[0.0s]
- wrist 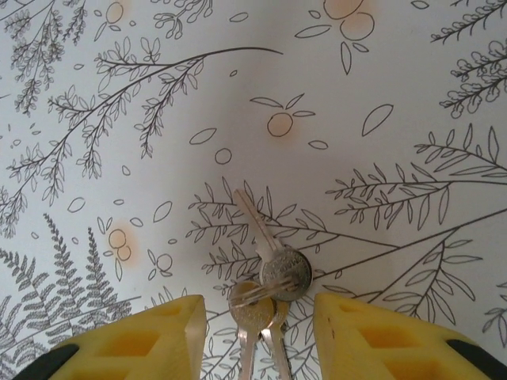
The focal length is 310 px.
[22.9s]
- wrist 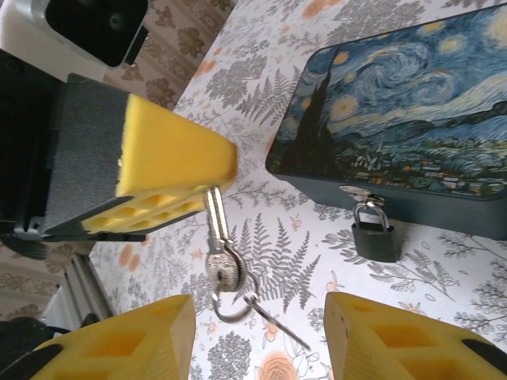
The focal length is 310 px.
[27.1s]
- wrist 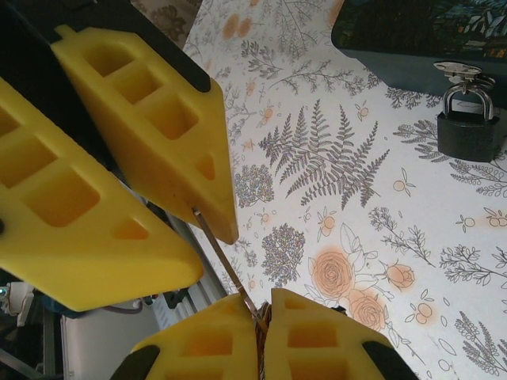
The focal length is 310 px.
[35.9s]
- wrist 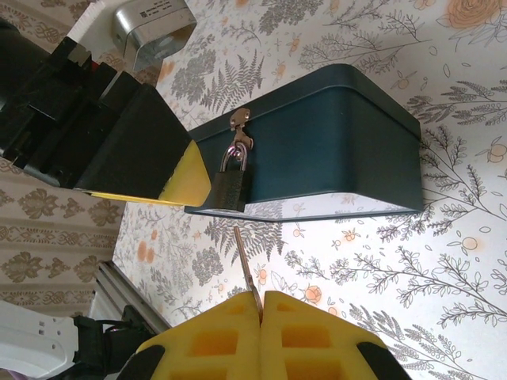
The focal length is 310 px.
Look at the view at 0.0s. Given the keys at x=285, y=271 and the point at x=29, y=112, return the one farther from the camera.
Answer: the point at x=29, y=112
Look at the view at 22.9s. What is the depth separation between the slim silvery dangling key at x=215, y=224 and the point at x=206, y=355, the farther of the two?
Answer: ~20.3 cm
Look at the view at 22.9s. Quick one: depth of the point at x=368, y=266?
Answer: ~24.8 cm
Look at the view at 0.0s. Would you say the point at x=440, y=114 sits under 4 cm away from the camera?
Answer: nope
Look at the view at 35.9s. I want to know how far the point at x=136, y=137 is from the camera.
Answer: ~14.4 cm
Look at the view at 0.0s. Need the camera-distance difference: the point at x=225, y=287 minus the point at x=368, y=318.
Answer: ~3.2 cm
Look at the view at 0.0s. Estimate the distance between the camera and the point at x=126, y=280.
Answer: ~12.1 cm
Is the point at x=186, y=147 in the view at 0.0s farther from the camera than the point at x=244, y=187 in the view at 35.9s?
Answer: nope
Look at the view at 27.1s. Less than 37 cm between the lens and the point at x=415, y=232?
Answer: yep
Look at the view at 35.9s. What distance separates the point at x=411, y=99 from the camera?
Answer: ~27.2 cm
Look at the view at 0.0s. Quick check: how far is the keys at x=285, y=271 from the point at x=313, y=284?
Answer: ~1.0 cm
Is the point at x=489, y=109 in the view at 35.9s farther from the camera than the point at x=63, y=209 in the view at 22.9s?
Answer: yep
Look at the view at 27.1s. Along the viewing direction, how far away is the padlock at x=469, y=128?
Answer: ~17.8 cm
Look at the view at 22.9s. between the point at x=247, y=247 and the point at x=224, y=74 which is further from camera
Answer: the point at x=224, y=74
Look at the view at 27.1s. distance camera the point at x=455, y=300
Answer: ~19.2 cm
